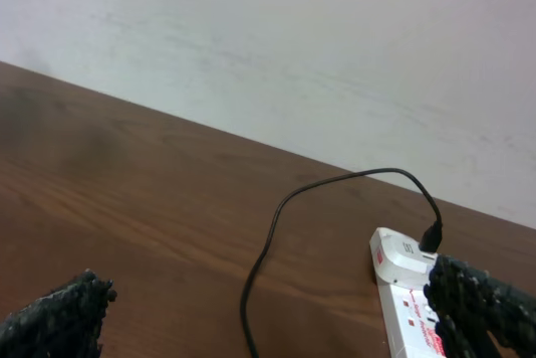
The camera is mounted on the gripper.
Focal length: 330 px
Input: Looking at the gripper, is the white adapter at <403, 263> off to its left or its right? Tell me briefly.
Output: Hmm, right.
Input: Tell me whether the jaws would still fall short of the white adapter at <403, 263> once pushed 16 inches along their axis. Yes or no?
Output: no
